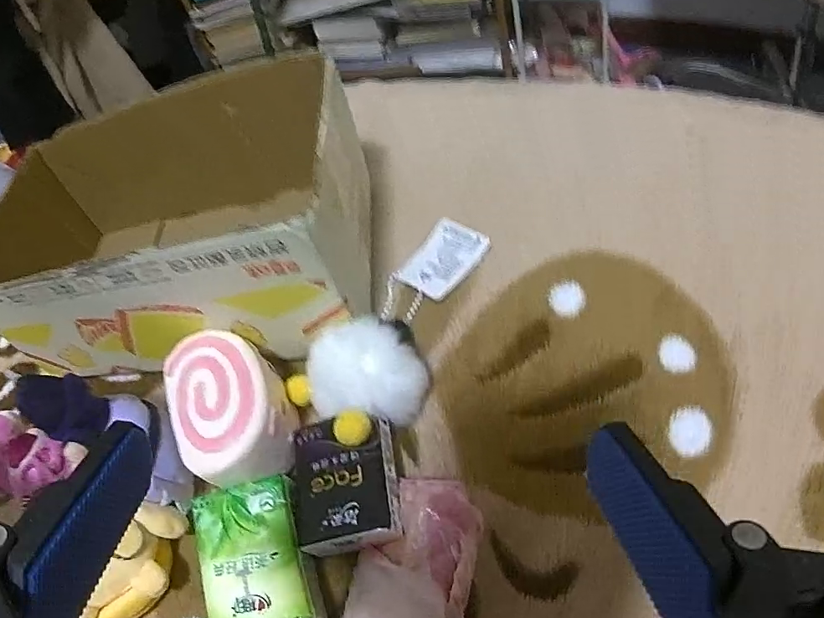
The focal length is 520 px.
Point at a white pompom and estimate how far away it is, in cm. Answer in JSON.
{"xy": [368, 367], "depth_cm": 23.9}
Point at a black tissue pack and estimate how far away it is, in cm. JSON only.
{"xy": [346, 487], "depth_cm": 21.8}
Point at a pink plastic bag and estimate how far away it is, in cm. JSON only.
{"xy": [413, 592], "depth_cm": 18.5}
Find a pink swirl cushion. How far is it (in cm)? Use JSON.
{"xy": [223, 409], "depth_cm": 23.2}
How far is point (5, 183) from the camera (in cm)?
114.9
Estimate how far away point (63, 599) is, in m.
0.060
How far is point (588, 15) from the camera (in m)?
1.032
